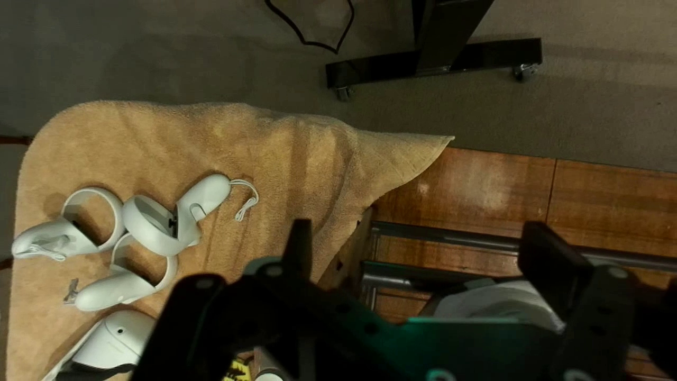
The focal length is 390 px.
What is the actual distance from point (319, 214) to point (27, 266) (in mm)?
460

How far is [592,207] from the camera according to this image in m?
0.512

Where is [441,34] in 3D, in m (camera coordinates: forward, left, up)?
(0.837, -0.218, 0.341)

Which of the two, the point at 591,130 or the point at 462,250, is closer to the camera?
the point at 462,250

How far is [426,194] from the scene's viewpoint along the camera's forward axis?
535 millimetres

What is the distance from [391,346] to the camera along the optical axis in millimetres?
77

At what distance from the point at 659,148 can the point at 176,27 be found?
62.75 inches

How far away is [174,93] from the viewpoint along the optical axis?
4.442ft

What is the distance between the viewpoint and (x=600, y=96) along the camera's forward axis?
3.872 ft

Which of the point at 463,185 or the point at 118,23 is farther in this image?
the point at 118,23

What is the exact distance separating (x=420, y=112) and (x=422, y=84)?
89mm

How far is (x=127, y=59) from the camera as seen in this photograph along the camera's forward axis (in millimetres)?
1368

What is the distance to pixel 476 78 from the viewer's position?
122.0 cm

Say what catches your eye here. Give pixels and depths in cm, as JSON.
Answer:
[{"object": "pale sneaker", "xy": [492, 302], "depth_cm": 17.4}, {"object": "cloth-covered table", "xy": [275, 159], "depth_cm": 54.0}]

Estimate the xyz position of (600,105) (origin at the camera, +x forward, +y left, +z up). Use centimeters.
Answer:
(118.2, -78.9, 26.5)

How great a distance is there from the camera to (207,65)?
1.334 metres

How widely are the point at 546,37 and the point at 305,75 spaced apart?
2.488ft
